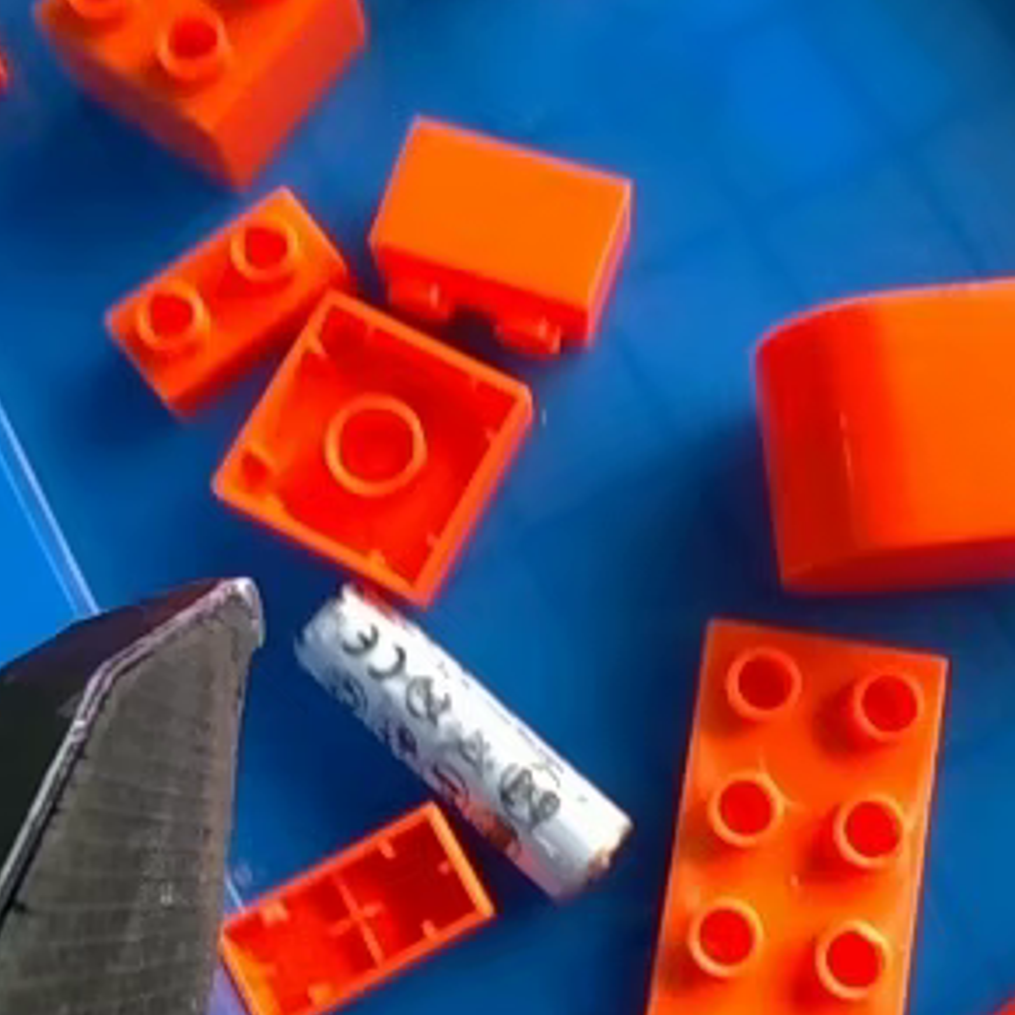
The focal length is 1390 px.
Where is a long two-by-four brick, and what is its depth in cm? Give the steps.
Position in the image: (789, 883)
Edges: (670, 872), (919, 911)
Apparent span = sqrt((919 - 670)**2 + (911 - 872)**2) = 252 px
Real span ~ 3.0 cm
Distance from the camera = focal length * real span / apparent span = 1390 * 3.0 / 252 = 16.5 cm
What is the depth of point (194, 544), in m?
0.18
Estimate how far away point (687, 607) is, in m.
0.18
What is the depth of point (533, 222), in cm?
17.8
